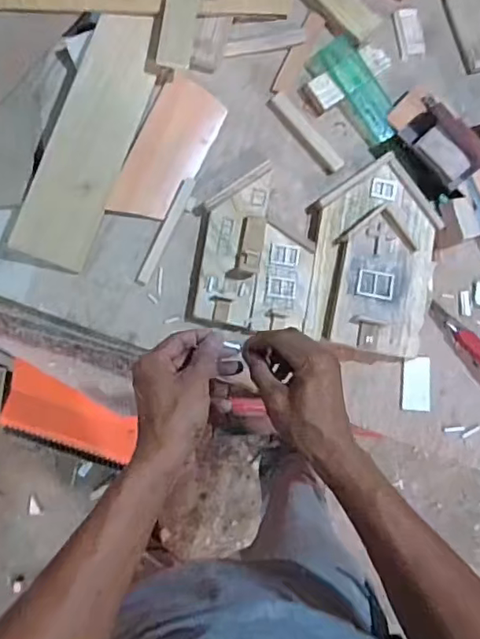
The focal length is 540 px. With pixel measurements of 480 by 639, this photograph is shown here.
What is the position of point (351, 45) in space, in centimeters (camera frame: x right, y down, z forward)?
(14.4, -35.4, 67.8)

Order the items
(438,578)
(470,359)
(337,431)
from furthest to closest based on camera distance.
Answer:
1. (470,359)
2. (337,431)
3. (438,578)

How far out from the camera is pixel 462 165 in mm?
661

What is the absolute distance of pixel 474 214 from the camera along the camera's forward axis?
68.7cm

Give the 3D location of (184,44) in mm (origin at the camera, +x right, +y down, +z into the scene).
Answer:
(-66, -328, 624)

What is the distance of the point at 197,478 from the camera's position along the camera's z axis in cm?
135.8

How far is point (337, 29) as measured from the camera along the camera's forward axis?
2.218 ft

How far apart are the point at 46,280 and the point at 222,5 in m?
0.402

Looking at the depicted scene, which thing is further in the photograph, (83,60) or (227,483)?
(227,483)

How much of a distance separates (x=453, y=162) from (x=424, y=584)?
0.471 m

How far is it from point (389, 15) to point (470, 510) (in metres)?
1.167

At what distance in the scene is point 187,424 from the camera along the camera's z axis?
1.501 feet

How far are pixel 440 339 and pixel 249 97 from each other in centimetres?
38.7

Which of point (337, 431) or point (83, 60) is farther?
point (83, 60)

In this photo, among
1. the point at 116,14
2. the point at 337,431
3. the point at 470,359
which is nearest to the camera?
the point at 337,431

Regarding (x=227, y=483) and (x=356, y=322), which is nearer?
(x=356, y=322)

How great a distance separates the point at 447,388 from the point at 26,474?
1.017 meters

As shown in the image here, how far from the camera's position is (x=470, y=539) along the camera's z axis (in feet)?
4.559

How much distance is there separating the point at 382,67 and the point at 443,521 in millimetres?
1124

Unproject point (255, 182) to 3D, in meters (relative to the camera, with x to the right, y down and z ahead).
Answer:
(0.019, -0.167, 0.648)

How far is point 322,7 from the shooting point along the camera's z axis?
26.53 inches

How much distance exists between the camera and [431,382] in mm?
681

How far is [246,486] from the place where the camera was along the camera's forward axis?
1.363 meters
